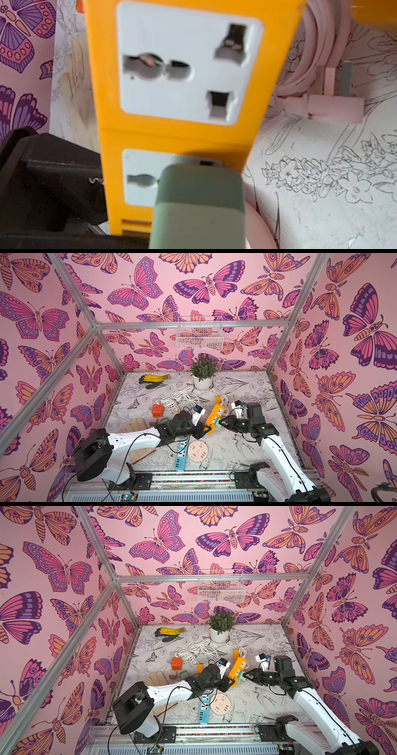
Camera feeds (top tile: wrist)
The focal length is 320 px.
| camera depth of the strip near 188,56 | 8.1 cm |
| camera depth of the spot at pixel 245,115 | 9.4 cm |
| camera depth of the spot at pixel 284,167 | 26.5 cm |
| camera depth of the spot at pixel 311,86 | 24.3 cm |
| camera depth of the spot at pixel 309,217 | 24.9 cm |
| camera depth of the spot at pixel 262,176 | 28.1 cm |
